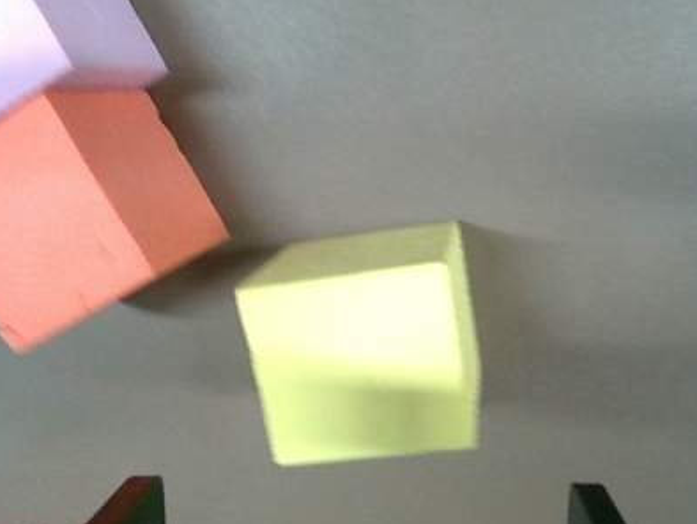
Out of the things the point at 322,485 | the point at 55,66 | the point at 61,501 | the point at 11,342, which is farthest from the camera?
the point at 61,501

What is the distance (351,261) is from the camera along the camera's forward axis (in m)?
0.219

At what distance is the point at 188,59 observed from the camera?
9.99 inches

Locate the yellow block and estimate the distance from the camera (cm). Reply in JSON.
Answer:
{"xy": [365, 344], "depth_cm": 20.3}

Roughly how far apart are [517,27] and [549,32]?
0.036 feet

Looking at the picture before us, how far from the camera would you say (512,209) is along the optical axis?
243 mm

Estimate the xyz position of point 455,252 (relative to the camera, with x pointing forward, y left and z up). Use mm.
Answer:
(223, -35, 3)

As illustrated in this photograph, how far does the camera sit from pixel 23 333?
0.746ft

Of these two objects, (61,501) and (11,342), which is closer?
(11,342)

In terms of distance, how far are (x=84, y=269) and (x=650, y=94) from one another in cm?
19.2

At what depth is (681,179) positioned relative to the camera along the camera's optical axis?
22.8cm

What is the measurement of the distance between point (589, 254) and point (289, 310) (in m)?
0.112

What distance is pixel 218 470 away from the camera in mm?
296

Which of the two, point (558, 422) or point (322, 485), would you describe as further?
point (322, 485)

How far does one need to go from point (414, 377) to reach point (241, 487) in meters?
0.129

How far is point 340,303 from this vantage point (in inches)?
7.95

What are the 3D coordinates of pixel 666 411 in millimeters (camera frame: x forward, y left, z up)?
(250, -121, -57)

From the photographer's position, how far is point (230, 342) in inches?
11.02
